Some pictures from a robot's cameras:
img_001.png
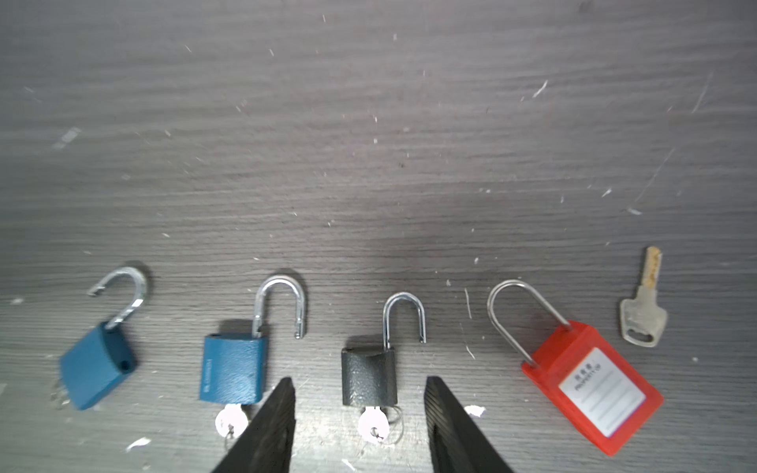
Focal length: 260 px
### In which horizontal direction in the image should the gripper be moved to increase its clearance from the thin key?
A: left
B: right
A

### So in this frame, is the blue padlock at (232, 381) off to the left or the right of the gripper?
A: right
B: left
B

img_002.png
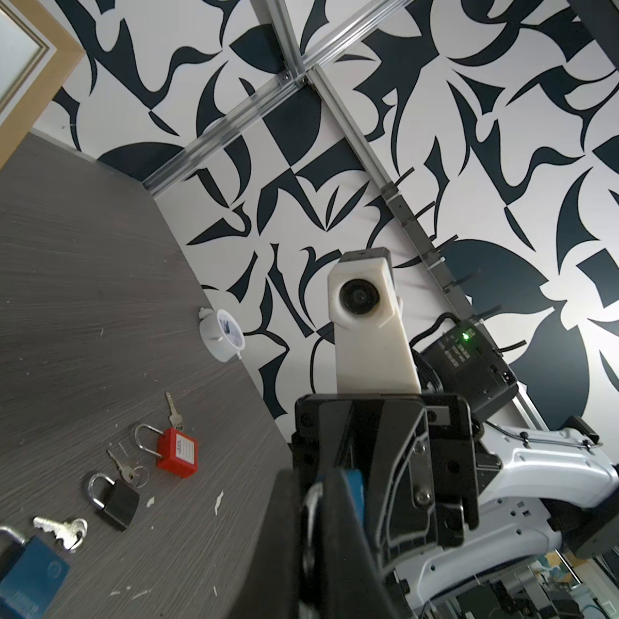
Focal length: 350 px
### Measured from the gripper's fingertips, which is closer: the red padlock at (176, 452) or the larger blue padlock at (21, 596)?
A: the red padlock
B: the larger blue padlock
B

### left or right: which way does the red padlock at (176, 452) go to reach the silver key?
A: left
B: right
A

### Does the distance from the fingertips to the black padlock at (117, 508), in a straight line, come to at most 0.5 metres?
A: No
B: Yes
B

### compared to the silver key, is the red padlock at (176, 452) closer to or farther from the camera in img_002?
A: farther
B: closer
A

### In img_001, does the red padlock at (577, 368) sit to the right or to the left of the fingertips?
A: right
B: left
A

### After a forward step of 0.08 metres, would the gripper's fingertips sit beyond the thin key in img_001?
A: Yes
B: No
A

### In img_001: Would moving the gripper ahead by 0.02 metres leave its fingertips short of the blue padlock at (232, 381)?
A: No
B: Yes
B

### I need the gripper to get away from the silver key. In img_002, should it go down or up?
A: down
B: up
B

